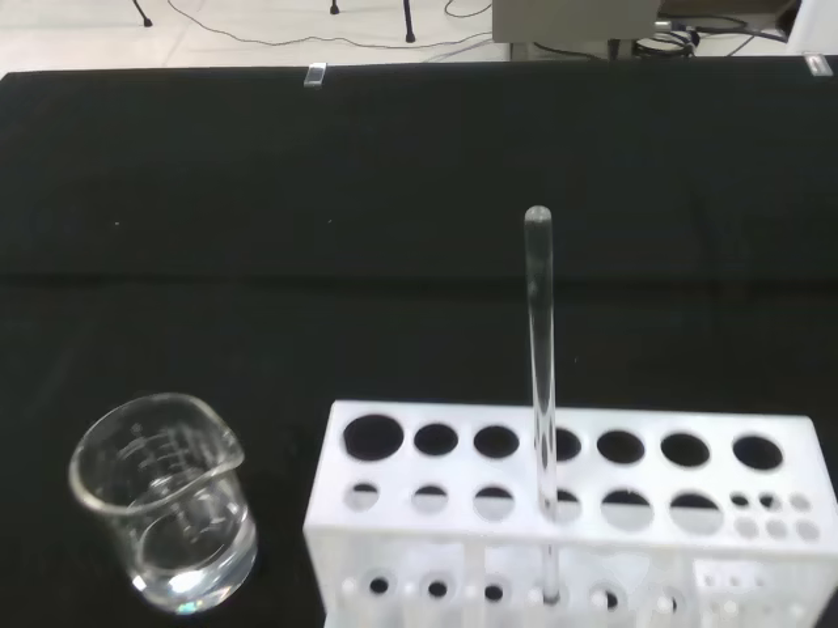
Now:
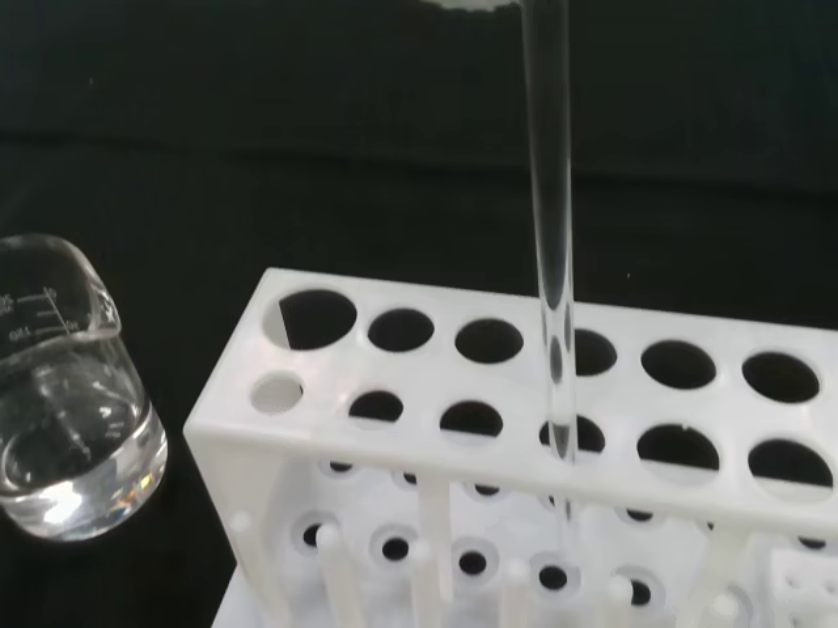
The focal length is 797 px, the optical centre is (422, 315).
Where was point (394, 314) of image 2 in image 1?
[429, 427]
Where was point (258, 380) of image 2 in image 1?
[346, 487]
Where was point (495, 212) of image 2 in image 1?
[470, 314]
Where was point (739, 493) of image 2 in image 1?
[666, 533]
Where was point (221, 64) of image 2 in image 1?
[226, 197]
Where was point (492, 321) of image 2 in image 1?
[496, 427]
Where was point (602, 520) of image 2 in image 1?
[580, 552]
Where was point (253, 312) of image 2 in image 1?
[331, 435]
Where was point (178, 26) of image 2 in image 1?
[181, 163]
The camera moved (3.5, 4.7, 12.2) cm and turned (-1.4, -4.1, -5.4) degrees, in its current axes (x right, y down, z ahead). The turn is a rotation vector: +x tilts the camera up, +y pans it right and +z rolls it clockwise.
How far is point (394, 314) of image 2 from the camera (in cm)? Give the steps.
In image 1: (429, 427)
Lens distortion: small
Corrected for the turn = (429, 427) rotated by (1.4, 4.1, 5.4) degrees = (476, 410)
Parallax in y = 410 − 314 = 96 px
Pixels from centre = 410 − 315 = 95 px
Depth = (focal length × move down − pixels from centre × move ahead) / parallax = (797 × 4.7 − 95 × 12.2) / 96 = (3745.9 − 1159) / 96 = 2586.9 / 96 = 26.9 cm
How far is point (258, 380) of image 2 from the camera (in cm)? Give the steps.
In image 1: (346, 487)
Lens distortion: small
Corrected for the turn = (346, 487) rotated by (1.4, 4.1, 5.4) degrees = (389, 461)
Parallax in x = 389 − 258 = 131 px
Pixels from centre = 389 − 422 = -33 px
Depth = (focal length × move right − pixels from centre × move ahead) / parallax = (797 × 3.5 − (-33) × 12.2) / 131 = (2789.5 − (-402.6)) / 131 = 3192.1 / 131 = 24.4 cm
